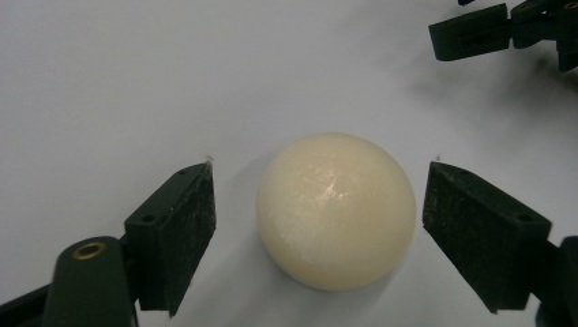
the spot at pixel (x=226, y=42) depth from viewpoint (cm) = 22
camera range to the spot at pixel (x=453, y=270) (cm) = 14
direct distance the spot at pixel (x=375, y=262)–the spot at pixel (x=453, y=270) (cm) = 6
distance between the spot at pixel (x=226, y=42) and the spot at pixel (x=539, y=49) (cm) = 24
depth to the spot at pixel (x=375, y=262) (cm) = 11
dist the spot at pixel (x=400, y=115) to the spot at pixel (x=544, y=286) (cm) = 14
